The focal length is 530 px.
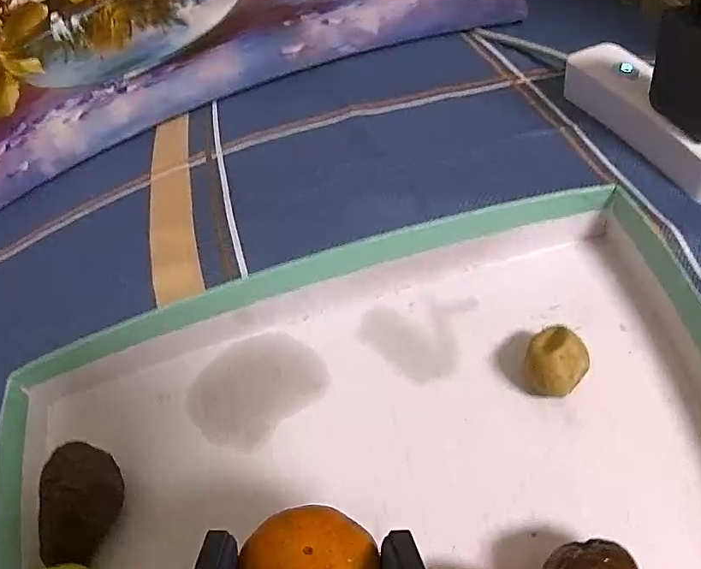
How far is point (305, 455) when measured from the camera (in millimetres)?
189

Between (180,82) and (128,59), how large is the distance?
0.137 ft

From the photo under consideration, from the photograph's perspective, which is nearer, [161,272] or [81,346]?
[81,346]

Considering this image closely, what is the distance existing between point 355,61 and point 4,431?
325 millimetres

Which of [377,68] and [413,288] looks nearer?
[413,288]

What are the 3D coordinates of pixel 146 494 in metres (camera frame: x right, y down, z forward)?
(-0.083, 0.083, 0.189)

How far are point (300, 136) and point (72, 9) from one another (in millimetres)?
190

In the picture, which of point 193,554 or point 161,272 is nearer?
point 193,554

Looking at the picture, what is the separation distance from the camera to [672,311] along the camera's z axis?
18.6 cm

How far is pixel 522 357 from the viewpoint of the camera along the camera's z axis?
19.9cm

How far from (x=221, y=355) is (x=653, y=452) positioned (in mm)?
183

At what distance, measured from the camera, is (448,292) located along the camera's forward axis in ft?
0.731

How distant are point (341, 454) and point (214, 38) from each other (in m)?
0.297

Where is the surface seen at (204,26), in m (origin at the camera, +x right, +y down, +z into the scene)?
(-0.095, -0.187, 0.328)

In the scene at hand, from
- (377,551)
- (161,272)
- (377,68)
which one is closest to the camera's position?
(377,551)

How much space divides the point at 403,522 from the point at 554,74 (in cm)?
30.1

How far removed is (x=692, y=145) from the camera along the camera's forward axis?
0.229m

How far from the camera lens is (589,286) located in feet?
0.701

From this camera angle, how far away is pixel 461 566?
15.4 centimetres

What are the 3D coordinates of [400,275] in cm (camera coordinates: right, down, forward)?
(2.1, -0.4, 22.3)

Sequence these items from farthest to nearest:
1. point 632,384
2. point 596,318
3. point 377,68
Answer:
point 377,68, point 596,318, point 632,384

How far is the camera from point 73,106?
33.4 cm

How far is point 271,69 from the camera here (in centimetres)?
36.0
